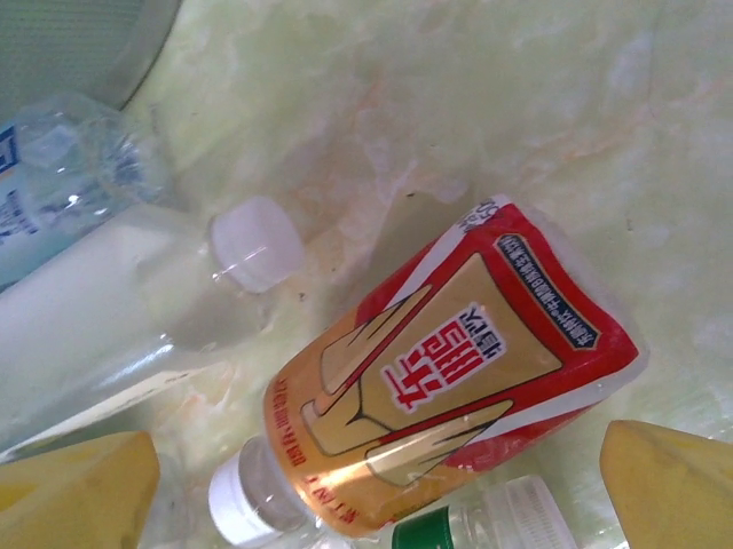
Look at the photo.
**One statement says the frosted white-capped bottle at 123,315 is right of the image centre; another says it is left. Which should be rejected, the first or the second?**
the first

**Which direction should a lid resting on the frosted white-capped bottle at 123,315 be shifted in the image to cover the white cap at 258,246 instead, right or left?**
right

